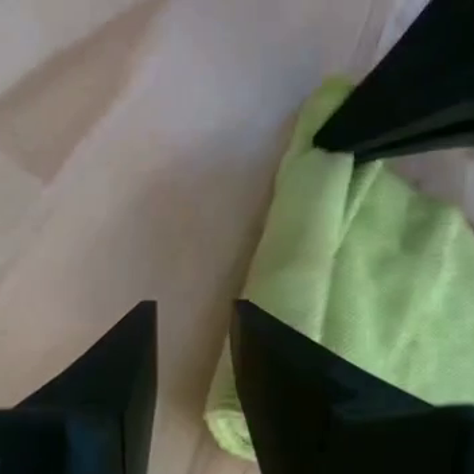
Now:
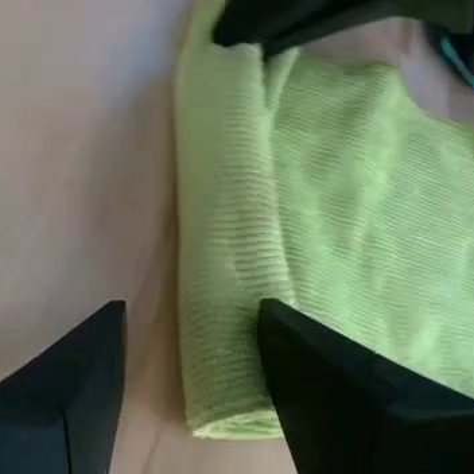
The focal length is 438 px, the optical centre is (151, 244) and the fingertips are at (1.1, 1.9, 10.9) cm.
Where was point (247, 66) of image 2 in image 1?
[338, 169]
